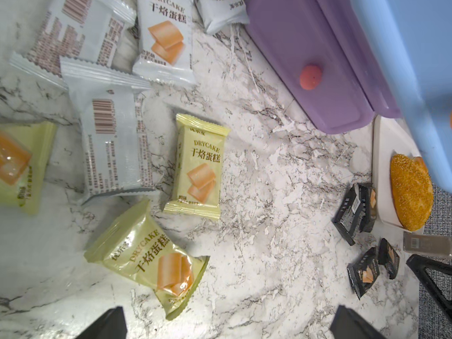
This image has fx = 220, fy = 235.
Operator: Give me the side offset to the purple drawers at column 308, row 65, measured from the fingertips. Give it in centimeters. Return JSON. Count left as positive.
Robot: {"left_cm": -9.2}
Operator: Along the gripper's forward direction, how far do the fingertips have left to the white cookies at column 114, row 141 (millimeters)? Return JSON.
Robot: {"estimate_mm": 85}
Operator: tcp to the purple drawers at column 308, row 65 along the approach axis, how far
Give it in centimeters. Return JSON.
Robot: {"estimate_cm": 22.2}
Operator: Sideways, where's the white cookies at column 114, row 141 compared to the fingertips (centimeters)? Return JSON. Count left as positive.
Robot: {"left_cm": 7.5}
